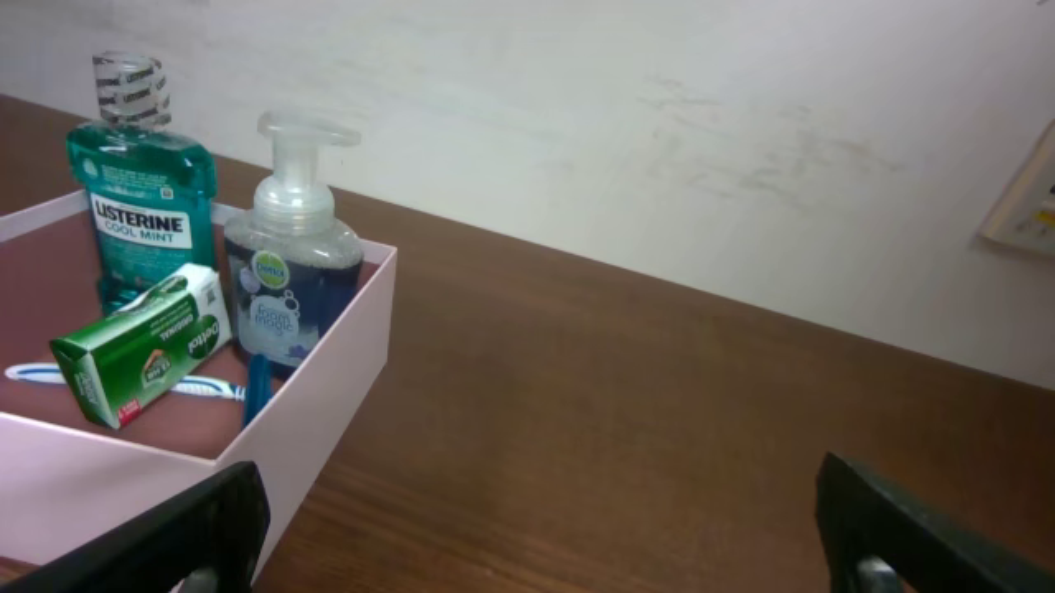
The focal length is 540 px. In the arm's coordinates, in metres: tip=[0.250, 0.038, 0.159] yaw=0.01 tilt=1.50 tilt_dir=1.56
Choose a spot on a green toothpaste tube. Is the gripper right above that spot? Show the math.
Green toothpaste tube: at (122, 359)
Where the gripper would land: below the picture
Gap right in the picture ≈ -0.185 m
Gap up in the picture ≈ 0.157 m
Picture right, in the arm's axes = (cos(yaw), sin(yaw)) = (cos(0.01), sin(0.01)) = (1.000, 0.010)
Picture up, in the arm's axes = (-sin(yaw), cos(yaw)) = (-0.010, 1.000)
Move = gap right * picture right + gap up * picture up = -0.185 * (1.000, 0.010) + 0.157 * (-0.010, 1.000) = (-0.187, 0.155) m
Goal = tip + move = (0.250, 0.038) + (-0.187, 0.155) = (0.063, 0.193) m
Length of the move = sqrt((-0.187)^2 + 0.155^2) = 0.243 m
Lined up (within 0.02 m)? 0.243 >= 0.02, so no
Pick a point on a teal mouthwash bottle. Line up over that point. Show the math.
Teal mouthwash bottle: at (144, 170)
Where the gripper would land: below the picture
Gap right in the picture ≈ -0.209 m
Gap up in the picture ≈ 0.229 m
Picture right, in the arm's axes = (cos(yaw), sin(yaw)) = (cos(0.01), sin(0.01)) = (1.000, 0.010)
Picture up, in the arm's axes = (-sin(yaw), cos(yaw)) = (-0.010, 1.000)
Move = gap right * picture right + gap up * picture up = -0.209 * (1.000, 0.010) + 0.229 * (-0.010, 1.000) = (-0.211, 0.227) m
Goal = tip + move = (0.250, 0.038) + (-0.211, 0.227) = (0.039, 0.265) m
Length of the move = sqrt((-0.211)^2 + 0.227^2) = 0.310 m
Already lined up (within 0.02 m)? 0.310 >= 0.02, so no
